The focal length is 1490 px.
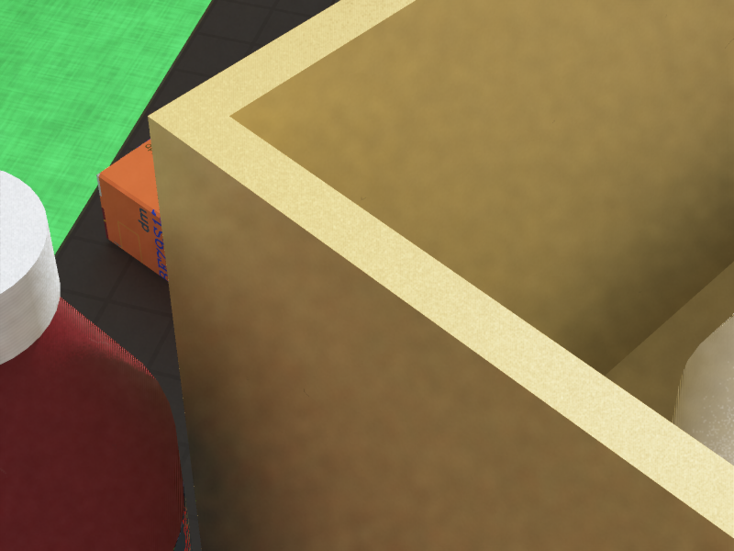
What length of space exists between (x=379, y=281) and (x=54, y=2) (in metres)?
1.827

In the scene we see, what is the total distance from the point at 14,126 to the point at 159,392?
5.199ft

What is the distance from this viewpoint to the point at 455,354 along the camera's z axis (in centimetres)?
19.4

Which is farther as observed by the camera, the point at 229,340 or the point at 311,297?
the point at 229,340

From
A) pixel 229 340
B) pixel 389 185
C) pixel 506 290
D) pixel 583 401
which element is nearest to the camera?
pixel 583 401

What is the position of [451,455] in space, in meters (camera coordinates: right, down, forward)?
(0.012, 0.025, 0.209)

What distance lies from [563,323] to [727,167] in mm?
66

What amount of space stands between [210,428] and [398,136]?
6.2cm

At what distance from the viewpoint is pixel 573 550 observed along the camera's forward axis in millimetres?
198

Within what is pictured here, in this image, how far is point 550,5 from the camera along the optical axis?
0.274 metres

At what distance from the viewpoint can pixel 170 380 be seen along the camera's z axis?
40.5 cm

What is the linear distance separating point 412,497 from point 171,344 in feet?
0.654

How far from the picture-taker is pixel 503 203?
0.303 metres

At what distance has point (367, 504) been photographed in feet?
0.777

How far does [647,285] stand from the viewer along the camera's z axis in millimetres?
391

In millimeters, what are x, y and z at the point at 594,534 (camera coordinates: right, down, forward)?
(29, 33, 192)

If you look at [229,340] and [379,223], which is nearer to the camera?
[379,223]

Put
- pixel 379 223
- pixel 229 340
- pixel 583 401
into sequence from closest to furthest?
1. pixel 583 401
2. pixel 379 223
3. pixel 229 340

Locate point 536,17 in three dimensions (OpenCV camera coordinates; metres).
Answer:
(0.031, -0.047, 0.273)

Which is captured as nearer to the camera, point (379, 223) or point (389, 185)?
point (379, 223)

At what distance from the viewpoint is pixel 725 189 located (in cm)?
39.6

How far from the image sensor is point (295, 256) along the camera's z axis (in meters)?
0.211

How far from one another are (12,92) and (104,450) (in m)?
1.656
